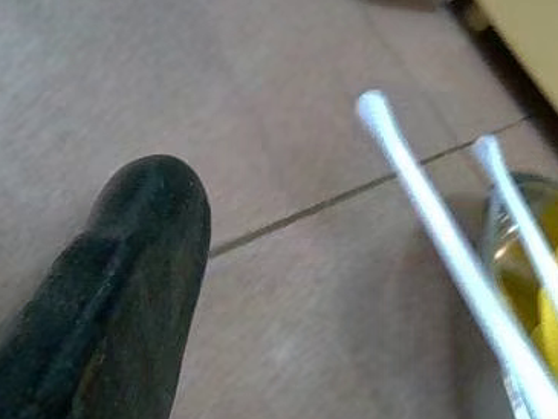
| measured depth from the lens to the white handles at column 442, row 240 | 13.5 cm |
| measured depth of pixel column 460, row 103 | 27.3 cm |
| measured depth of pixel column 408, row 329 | 16.5 cm |
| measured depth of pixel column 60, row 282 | 7.1 cm |
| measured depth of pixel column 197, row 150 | 15.2 cm |
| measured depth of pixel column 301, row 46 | 20.8 cm |
